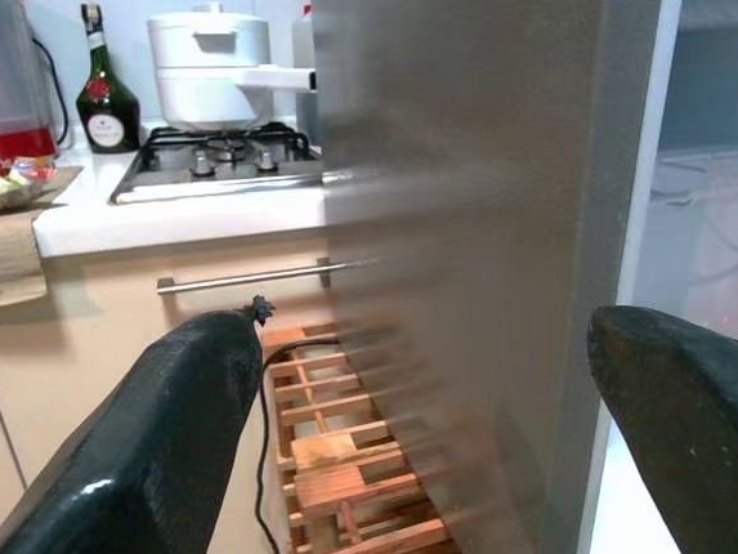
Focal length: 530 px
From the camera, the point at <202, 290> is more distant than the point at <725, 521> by 54.8 cm.
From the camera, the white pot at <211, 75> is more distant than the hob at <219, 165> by 12.3 cm.
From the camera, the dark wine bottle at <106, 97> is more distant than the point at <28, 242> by 38.1 cm.
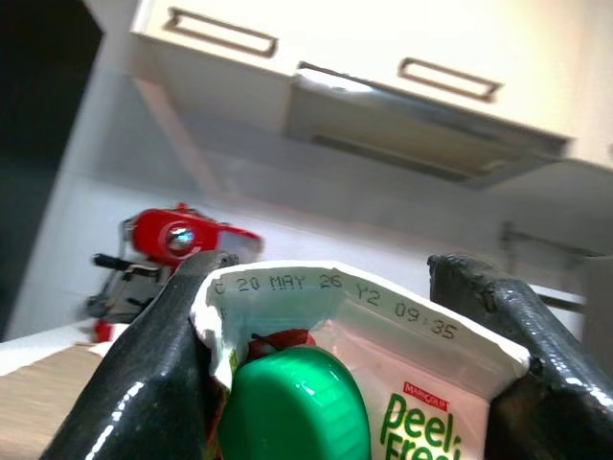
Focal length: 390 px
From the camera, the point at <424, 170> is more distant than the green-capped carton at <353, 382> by 94.9 cm.
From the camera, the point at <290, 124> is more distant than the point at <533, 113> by 13.7 cm.
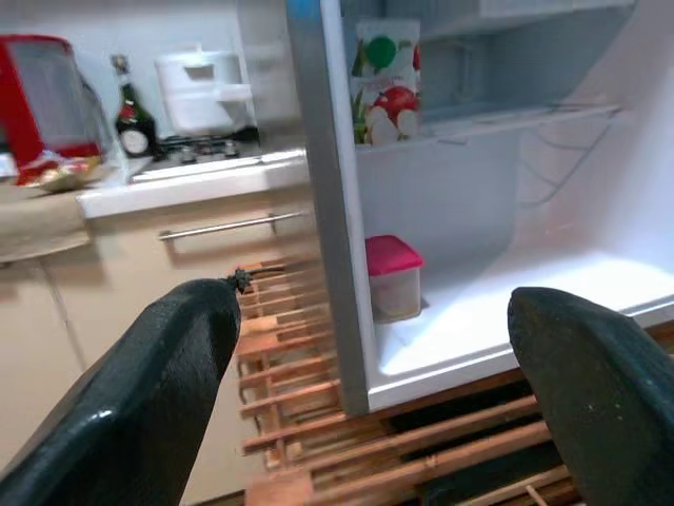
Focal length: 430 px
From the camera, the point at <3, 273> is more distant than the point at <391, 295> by 21.8 cm.
